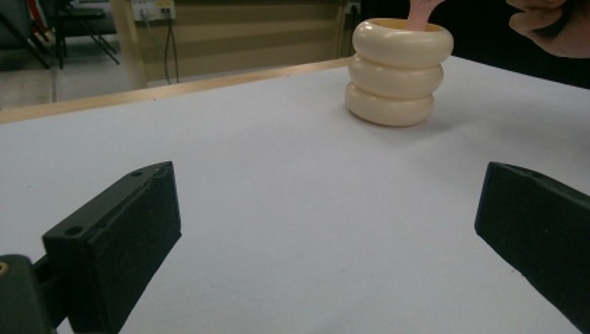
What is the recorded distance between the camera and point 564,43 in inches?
11.47

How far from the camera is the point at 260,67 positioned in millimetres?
1653

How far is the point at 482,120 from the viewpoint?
36.9 cm

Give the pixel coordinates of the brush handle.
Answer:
(422,9)

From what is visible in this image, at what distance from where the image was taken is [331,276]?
0.567 feet

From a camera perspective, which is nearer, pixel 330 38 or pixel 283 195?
pixel 283 195

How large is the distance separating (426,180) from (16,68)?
133.60 inches

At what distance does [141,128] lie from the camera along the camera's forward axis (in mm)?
304

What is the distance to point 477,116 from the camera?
0.379 meters

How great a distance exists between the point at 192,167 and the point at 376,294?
6.78 inches

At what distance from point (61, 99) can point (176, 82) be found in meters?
1.125

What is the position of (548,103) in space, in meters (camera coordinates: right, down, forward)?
(0.362, -0.091, 0.428)

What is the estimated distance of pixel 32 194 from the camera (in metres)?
0.214

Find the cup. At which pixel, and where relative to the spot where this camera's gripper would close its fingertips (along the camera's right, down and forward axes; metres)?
(398, 74), offset (0.095, -0.096, 0.193)

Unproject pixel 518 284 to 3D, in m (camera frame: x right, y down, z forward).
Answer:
(0.130, 0.068, 0.174)

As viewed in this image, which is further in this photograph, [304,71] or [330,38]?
[330,38]

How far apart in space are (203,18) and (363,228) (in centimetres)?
148.8

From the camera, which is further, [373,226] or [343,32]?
[343,32]

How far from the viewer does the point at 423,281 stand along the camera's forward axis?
0.567ft
